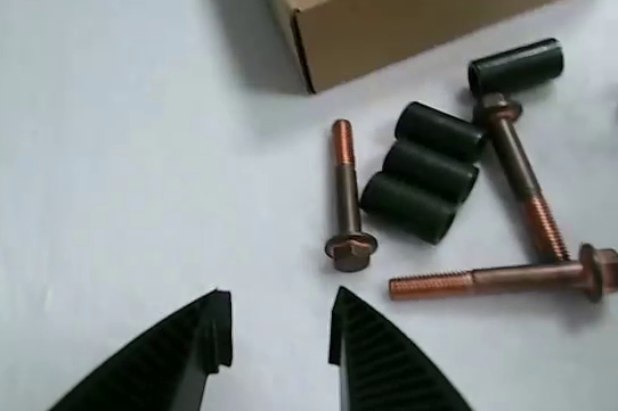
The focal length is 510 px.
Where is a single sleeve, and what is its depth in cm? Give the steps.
Position in the image: (515, 66)
Endpoints: (510, 49), (522, 90)
Apparent span = √((522 - 510)² + (90 - 49)²) = 43 px
True span ≈ 1.9 cm
Depth = focal length · true span / apparent span = 510 · 1.9 / 43 = 22.5 cm
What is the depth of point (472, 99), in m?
0.235
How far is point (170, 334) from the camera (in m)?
0.115
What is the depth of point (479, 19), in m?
0.243
